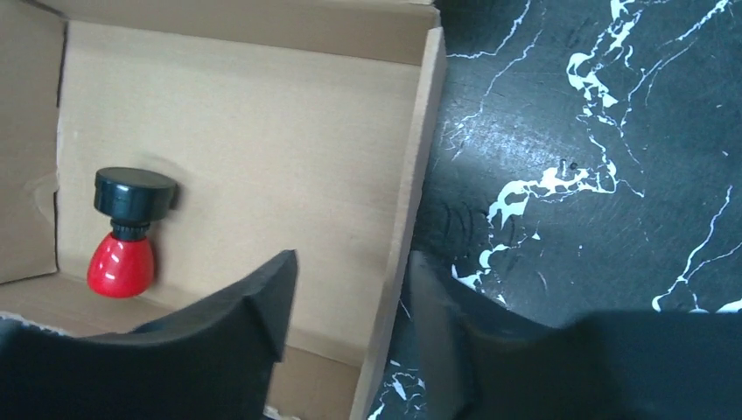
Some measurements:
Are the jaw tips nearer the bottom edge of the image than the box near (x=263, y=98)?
Yes.
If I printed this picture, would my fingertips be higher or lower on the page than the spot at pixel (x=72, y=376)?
Higher.
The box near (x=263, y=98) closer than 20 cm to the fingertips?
Yes.
